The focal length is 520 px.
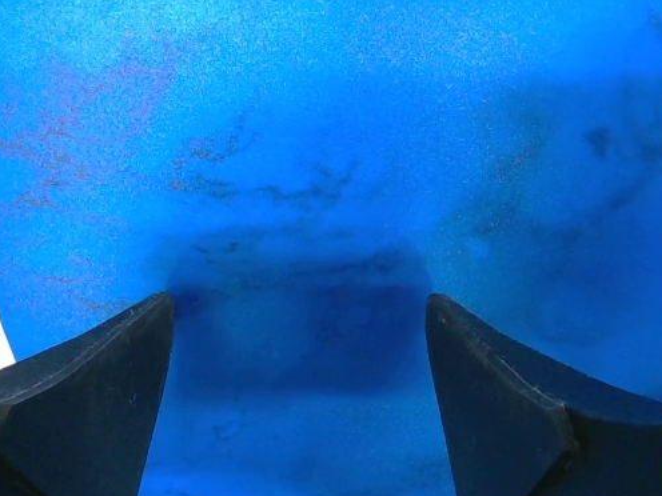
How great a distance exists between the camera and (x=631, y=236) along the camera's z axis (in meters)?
0.15

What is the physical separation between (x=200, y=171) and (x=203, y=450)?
0.09 metres

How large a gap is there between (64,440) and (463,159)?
11.5 centimetres

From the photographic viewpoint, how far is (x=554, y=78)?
0.14m

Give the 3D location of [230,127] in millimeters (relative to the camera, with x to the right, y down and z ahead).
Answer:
(-27, -32, 138)

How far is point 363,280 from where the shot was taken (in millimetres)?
153

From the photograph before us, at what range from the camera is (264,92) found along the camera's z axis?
136mm

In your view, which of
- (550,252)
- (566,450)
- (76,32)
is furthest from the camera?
(550,252)

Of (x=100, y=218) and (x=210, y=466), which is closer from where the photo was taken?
(x=100, y=218)

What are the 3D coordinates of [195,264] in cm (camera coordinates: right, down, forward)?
(-3.8, 0.5, 14.8)

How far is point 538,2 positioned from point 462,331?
0.290ft

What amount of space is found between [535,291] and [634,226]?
0.112ft

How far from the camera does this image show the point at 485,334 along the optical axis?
4.35 inches

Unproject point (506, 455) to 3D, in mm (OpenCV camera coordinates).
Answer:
(29, 34, 86)

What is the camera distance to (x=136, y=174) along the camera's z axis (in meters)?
0.14

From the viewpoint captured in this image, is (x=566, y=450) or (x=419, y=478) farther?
(x=419, y=478)

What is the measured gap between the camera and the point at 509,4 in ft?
0.44

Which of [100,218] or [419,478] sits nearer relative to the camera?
[100,218]

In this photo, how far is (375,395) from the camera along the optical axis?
16.3 cm

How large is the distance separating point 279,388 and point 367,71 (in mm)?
96

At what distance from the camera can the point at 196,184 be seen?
14.1cm

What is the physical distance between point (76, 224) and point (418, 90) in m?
0.10

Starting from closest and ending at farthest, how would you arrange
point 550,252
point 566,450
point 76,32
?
point 566,450 < point 76,32 < point 550,252
